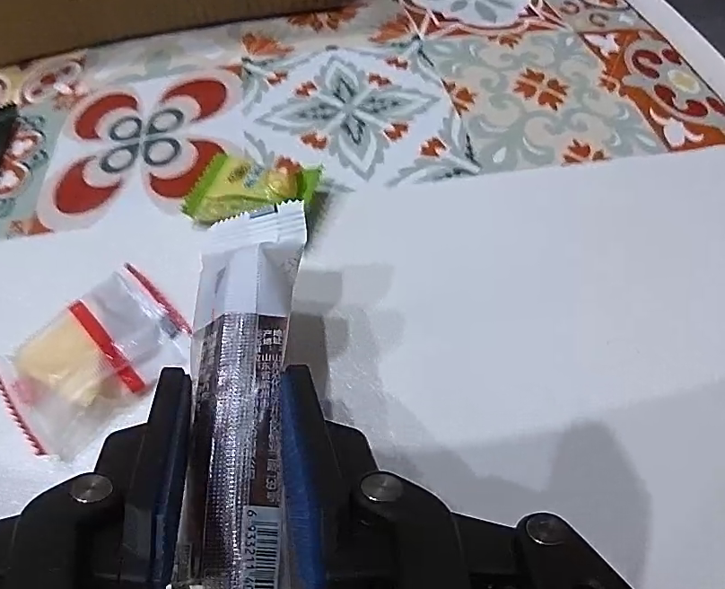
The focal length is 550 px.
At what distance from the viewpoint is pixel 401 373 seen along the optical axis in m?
0.162

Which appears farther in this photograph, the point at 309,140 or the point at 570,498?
the point at 309,140

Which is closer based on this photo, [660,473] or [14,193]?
[660,473]

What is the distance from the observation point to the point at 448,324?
0.171 metres

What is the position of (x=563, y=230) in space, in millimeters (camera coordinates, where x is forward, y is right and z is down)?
(191, 74, -21)

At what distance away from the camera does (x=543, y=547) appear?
6.9 cm

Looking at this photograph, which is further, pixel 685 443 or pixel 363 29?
pixel 363 29

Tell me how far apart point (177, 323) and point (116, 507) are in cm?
8.4

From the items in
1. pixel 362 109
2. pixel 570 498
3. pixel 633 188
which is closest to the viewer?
pixel 570 498

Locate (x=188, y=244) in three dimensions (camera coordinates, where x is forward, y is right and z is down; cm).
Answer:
(18.9, -6.1, -1.7)

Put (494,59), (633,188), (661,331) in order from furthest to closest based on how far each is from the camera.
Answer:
(494,59) → (633,188) → (661,331)

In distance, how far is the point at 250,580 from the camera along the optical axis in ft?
0.306

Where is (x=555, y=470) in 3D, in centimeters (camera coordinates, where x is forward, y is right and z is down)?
(14.5, 5.6, 5.0)

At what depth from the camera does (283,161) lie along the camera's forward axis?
21.2 centimetres

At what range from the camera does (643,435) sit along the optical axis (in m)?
0.149

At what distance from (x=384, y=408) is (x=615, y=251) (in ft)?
0.331

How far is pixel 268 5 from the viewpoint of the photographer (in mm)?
267

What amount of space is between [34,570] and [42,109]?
0.262 meters

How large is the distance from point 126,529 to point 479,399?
0.113 m

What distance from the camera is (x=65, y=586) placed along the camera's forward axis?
51 millimetres

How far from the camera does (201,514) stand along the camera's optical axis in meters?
0.099

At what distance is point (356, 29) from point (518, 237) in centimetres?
15.2

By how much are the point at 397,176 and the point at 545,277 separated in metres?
0.067
